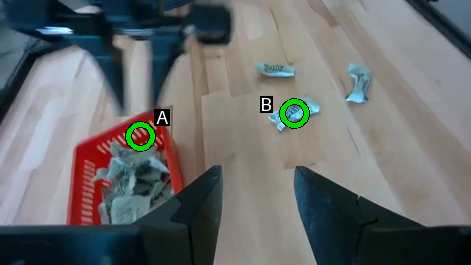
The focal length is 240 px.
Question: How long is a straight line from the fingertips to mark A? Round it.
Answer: 0.22 m

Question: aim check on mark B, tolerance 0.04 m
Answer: Nope

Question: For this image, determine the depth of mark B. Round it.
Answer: 0.27 m

